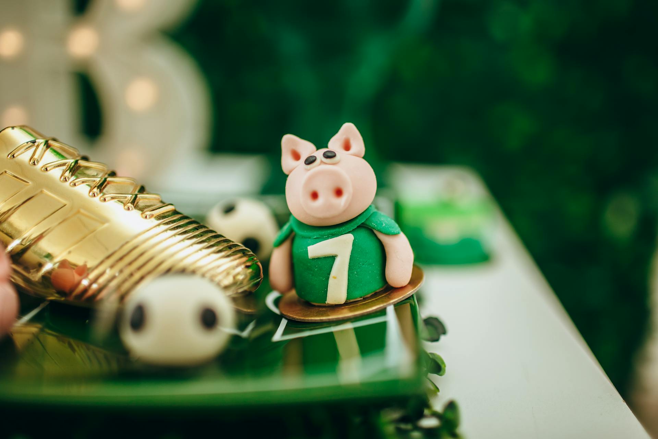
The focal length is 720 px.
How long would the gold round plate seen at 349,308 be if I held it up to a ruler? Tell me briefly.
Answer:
Around 4.1 centimeters, longest side.
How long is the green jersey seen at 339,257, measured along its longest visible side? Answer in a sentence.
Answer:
That's around 3.4 centimeters.
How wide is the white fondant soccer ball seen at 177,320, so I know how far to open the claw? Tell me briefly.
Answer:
About 3.0 centimeters across.
